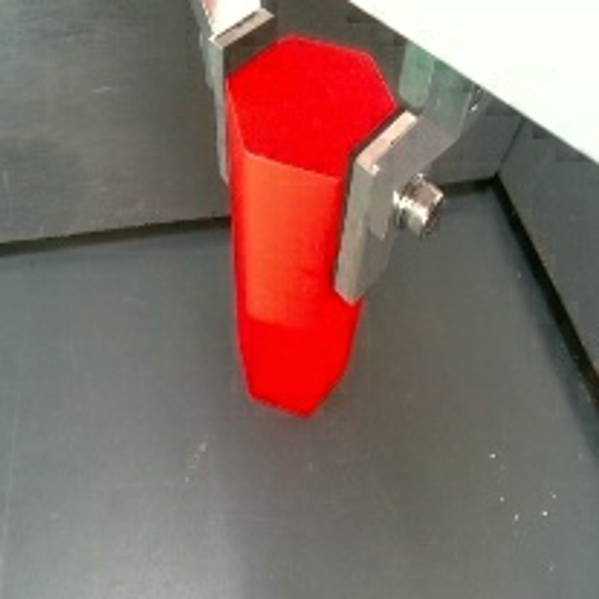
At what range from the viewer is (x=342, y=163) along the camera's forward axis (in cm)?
11.2

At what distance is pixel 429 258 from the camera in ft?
0.791

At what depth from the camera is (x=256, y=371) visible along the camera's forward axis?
18.0 cm

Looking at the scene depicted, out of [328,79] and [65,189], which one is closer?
[328,79]

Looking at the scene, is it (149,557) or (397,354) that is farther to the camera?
(397,354)

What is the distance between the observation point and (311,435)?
191mm

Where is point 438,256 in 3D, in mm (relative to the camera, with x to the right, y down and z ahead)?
(72, -17, 242)

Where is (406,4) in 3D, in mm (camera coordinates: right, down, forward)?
(18, -38, 80)

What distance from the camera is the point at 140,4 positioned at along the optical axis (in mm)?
205

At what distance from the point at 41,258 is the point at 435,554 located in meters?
0.205

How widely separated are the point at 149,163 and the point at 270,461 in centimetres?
12.2

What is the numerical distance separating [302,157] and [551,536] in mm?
153

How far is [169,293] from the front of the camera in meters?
0.216

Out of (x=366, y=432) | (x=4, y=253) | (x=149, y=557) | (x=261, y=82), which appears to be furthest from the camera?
(x=4, y=253)

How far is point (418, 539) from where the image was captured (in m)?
0.176

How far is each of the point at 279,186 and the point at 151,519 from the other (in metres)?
0.113

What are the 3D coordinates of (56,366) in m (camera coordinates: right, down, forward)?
(-0.108, 0.022, 0.193)

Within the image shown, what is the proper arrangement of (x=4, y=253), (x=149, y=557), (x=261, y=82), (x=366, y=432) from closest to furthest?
1. (x=261, y=82)
2. (x=149, y=557)
3. (x=366, y=432)
4. (x=4, y=253)

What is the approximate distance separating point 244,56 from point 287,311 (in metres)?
0.059

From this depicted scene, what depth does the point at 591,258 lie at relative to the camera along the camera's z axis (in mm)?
218

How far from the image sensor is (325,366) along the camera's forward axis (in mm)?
170

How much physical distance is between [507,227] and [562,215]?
29 millimetres

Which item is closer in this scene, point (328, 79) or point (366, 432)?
point (328, 79)
